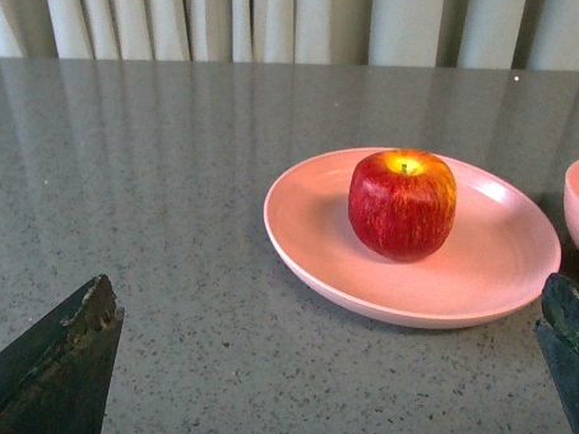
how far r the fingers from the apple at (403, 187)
About 21.5 centimeters.
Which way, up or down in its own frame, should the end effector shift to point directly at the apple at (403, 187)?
Down.
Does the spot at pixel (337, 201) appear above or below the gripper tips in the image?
Above.
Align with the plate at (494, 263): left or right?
Right.
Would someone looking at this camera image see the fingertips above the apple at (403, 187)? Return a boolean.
False.
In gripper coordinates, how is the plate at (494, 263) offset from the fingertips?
Right 13.9 centimeters / down 15.1 centimeters / forward 18.6 centimeters.
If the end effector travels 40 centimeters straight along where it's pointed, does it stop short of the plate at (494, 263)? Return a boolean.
False
